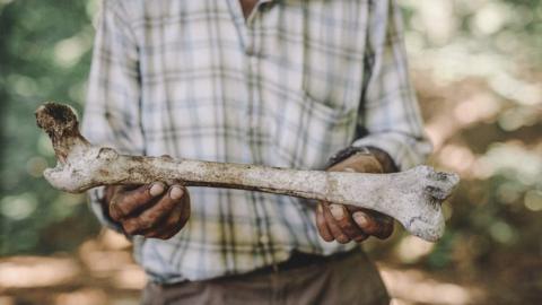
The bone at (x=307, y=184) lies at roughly 1.14 metres from the camera.
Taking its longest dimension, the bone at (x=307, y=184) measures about 0.46 metres.
